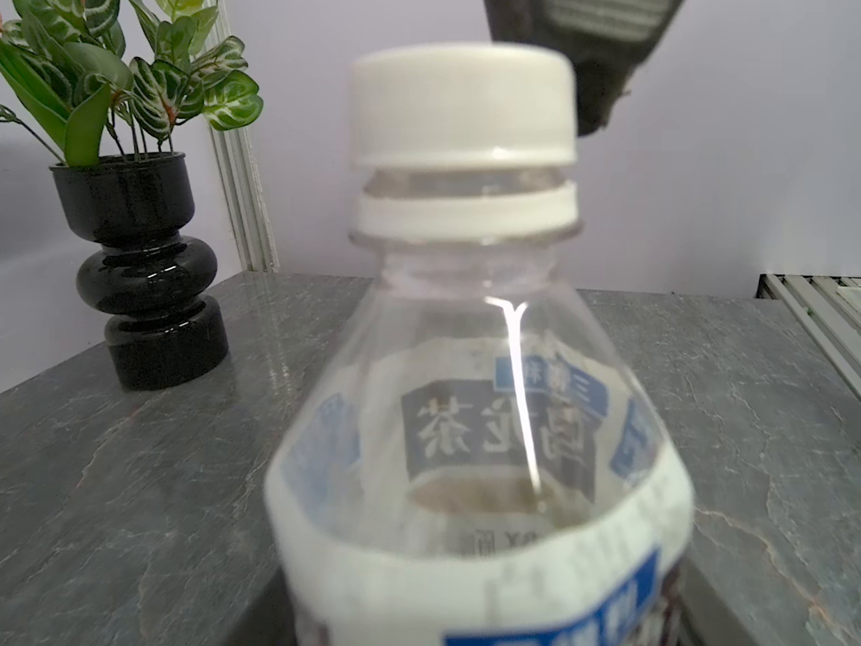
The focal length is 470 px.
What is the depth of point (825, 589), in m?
0.22
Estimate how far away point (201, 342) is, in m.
0.42
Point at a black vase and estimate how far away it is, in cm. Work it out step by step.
Location: (126, 201)
Edges: (121, 158), (171, 384)
Size in the image = sqrt((171 - 121)**2 + (384 - 158)**2) = 231 px
Real size ~ 17.8 cm
Distance from the camera = focal length * real size / size in the image = 470 * 17.8 / 231 = 36.2 cm
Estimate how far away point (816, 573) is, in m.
0.23
